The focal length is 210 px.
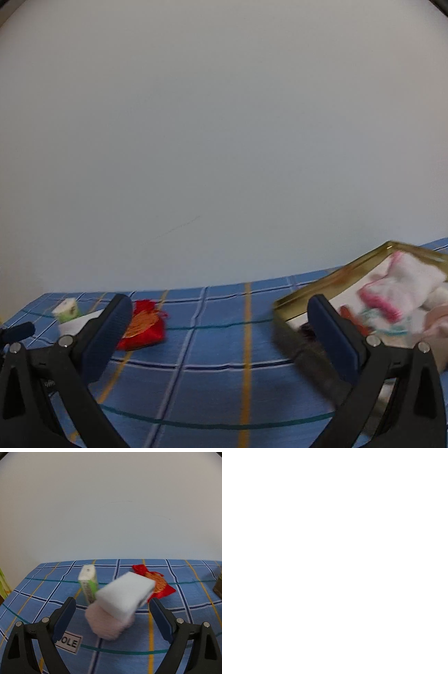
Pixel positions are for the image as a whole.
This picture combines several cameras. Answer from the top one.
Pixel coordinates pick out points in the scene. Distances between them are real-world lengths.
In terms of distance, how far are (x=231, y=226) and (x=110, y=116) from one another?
0.30 m

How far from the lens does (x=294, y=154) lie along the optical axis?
0.31 meters

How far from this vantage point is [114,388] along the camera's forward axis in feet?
0.47

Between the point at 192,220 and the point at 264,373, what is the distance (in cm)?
25.2

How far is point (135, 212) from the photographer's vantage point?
13.46 inches

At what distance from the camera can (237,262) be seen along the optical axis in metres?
0.35

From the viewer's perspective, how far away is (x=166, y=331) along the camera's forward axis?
24.4 cm

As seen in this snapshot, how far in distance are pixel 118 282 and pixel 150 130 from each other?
0.964 ft

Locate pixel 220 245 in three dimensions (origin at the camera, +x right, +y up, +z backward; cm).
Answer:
(-0.7, -3.5, -34.9)

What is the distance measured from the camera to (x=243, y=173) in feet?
1.06

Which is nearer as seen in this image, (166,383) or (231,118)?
(166,383)

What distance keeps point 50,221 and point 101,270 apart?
0.579 ft

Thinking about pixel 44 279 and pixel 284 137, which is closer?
pixel 284 137

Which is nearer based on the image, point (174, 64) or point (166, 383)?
point (166, 383)

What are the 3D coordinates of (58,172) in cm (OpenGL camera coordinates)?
(-34.6, 11.3, -33.0)

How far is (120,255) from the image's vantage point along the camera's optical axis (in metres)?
0.36

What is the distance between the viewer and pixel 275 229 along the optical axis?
0.34 meters

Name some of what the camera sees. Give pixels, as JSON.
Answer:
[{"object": "white sock", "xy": [407, 283]}]
